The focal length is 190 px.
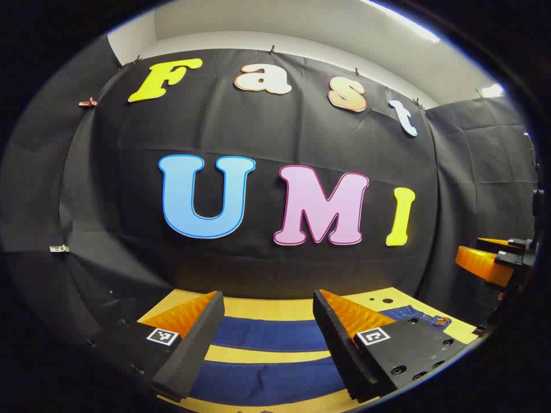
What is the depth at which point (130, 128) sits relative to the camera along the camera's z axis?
447mm

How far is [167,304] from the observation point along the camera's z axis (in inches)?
21.43

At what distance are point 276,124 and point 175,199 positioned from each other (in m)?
0.394

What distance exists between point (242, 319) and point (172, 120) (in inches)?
31.81

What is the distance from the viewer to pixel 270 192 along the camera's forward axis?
520mm

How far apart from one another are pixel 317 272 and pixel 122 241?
0.773 metres

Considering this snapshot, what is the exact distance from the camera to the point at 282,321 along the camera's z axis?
1.756ft

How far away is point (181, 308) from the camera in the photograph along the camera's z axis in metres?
0.106

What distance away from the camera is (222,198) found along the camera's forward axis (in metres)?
0.505

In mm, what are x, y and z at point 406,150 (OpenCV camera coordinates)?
(511, -249, 554)

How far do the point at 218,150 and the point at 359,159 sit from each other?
43.7 cm

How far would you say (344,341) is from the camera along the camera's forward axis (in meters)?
0.070

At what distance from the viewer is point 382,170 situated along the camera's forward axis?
0.558 m

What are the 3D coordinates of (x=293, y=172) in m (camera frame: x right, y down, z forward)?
(0.052, -0.110, 0.513)
